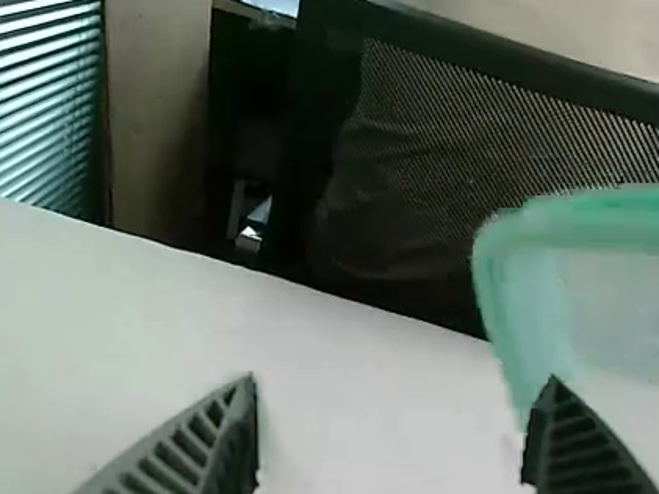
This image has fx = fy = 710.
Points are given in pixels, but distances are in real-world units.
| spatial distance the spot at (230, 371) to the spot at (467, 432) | 5.3 in |
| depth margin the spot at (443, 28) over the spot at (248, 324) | 4.9 in |
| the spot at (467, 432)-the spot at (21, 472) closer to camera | The spot at (21, 472) |
